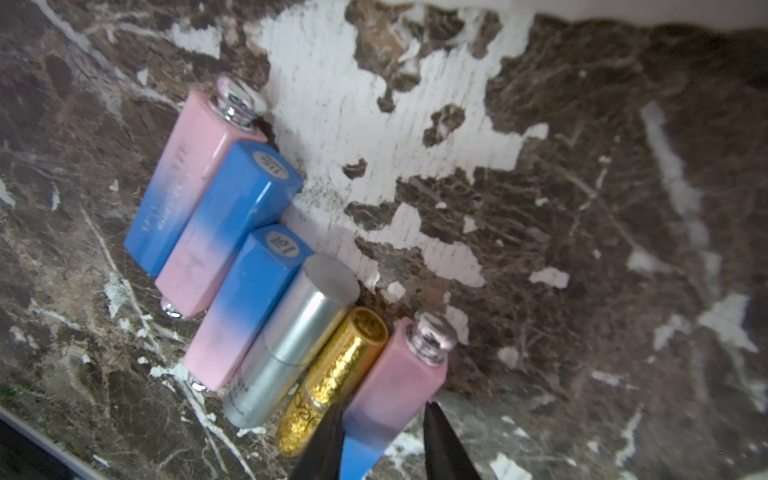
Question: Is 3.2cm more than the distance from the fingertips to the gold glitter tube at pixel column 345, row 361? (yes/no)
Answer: Yes.

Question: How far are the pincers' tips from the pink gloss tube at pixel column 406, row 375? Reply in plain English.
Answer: Straight-line range from the fingertips to the pink gloss tube at pixel column 406, row 375: 14mm.

